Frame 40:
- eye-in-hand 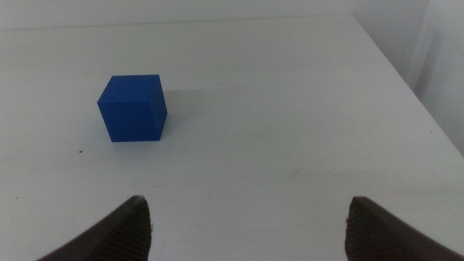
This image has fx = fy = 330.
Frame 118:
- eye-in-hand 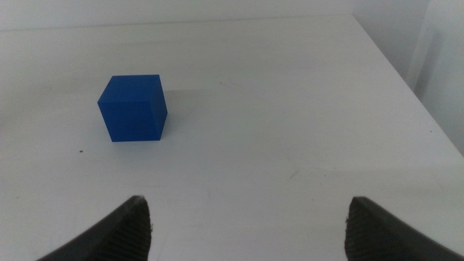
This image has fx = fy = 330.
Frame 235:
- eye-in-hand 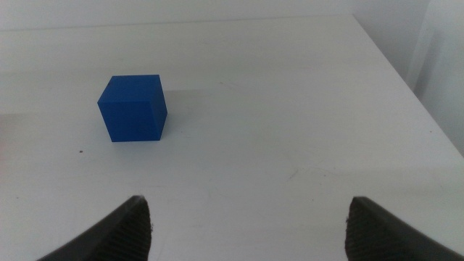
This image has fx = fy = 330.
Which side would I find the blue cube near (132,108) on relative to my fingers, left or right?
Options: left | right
left
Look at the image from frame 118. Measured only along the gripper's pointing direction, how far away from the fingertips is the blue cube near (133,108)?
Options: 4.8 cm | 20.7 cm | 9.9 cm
20.7 cm
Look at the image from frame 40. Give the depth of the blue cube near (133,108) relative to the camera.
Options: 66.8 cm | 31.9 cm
31.9 cm
